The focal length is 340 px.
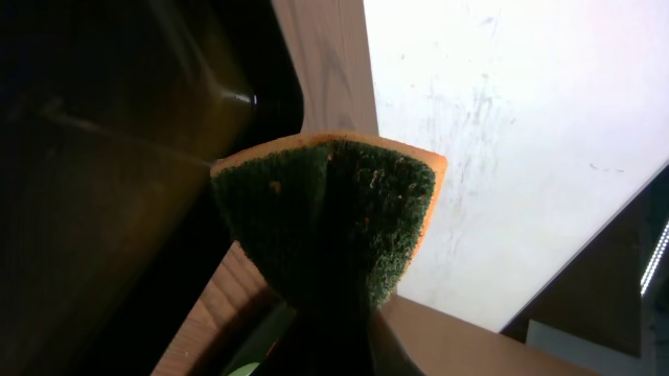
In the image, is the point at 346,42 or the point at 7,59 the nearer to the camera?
the point at 7,59

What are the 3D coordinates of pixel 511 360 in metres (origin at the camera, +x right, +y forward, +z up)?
(0.562, 1.083, -0.555)

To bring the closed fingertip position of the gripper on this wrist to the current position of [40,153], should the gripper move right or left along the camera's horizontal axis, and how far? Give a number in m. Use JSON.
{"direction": "left", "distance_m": 0.118}

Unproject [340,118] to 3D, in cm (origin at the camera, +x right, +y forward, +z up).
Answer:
(0.3, 40.0, 8.3)

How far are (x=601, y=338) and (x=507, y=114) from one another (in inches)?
38.48

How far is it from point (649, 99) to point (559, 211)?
0.221 metres

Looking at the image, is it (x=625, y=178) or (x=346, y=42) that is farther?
(x=625, y=178)

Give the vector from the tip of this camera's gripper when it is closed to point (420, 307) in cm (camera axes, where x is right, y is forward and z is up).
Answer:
(30.0, 111.8, -39.2)

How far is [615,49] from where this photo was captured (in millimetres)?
313

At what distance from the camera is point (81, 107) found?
143mm

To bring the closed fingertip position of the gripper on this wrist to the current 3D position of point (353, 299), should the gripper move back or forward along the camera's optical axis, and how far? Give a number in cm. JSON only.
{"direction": "back", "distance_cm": 2.1}

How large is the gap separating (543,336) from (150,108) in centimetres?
129.7

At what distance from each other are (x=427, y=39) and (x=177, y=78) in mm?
294

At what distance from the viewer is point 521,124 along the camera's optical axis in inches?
16.53

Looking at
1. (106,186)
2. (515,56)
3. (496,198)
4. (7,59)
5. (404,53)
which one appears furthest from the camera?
(496,198)

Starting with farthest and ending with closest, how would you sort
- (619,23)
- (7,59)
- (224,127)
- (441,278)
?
(441,278)
(619,23)
(224,127)
(7,59)

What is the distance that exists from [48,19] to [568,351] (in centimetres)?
137.0

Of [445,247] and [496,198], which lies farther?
[445,247]

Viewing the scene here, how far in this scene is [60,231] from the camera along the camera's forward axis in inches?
5.84

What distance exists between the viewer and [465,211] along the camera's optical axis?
0.619 metres

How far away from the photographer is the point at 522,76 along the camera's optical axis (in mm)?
370

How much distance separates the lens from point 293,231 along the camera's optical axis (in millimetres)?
75

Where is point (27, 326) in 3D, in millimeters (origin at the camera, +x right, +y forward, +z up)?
(-135, 147, -60)

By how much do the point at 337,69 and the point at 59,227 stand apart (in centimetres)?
28.3

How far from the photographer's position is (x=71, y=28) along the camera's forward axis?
133 millimetres

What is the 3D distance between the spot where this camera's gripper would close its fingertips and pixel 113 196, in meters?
0.135

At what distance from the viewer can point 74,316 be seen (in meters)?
0.164
